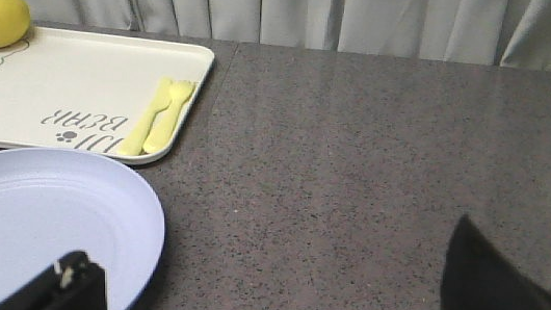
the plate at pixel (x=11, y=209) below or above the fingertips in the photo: above
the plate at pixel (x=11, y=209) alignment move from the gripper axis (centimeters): left: 20.8, down: 12.8
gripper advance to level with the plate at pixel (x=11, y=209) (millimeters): 277
